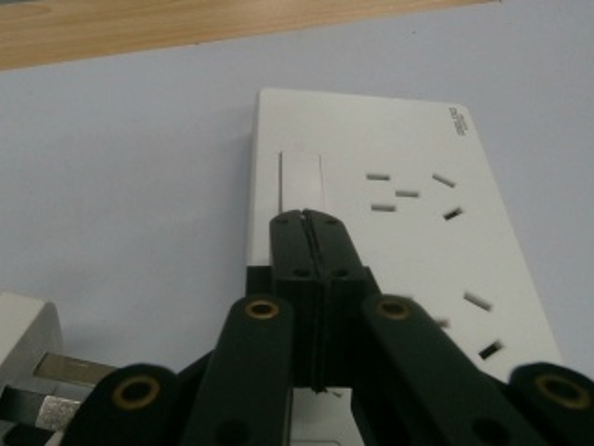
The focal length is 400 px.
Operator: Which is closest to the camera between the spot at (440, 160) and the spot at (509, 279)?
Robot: the spot at (509, 279)
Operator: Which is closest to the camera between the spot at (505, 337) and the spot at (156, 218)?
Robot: the spot at (505, 337)
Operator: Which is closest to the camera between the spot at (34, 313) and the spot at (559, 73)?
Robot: the spot at (34, 313)
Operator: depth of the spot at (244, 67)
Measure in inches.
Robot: 7.7 inches
